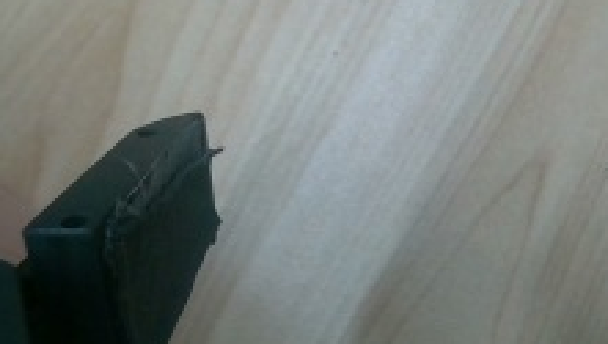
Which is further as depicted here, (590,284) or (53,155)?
(53,155)

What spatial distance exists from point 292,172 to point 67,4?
0.103 meters

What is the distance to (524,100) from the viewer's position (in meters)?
0.132

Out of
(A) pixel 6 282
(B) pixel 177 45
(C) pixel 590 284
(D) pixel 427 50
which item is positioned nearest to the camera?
(A) pixel 6 282

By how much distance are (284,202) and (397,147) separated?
0.030 metres

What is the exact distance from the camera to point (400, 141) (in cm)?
13.9

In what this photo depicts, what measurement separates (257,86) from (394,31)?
3.9 centimetres

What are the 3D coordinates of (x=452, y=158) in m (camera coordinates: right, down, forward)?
(0.034, -0.003, 0.133)

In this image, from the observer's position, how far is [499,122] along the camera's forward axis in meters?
0.132

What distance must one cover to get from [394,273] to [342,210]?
0.064ft

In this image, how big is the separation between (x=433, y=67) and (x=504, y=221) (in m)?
0.042

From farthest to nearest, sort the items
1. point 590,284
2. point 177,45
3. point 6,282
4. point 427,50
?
point 177,45
point 427,50
point 590,284
point 6,282

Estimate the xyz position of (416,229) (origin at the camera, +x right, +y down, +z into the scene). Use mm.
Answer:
(25, 13, 131)

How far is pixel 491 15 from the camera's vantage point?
0.466ft

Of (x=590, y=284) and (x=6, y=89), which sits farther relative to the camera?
(x=6, y=89)

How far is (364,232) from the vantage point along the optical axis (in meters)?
0.135

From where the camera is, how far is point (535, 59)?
13.4 cm

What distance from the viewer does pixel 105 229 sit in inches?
2.93

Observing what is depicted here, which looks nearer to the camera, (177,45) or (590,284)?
(590,284)

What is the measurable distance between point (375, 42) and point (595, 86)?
0.055 meters

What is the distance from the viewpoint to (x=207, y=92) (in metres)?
0.164

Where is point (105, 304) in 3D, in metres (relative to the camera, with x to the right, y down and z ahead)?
(-0.023, 0.016, 0.074)

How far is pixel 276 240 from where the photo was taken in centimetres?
14.2
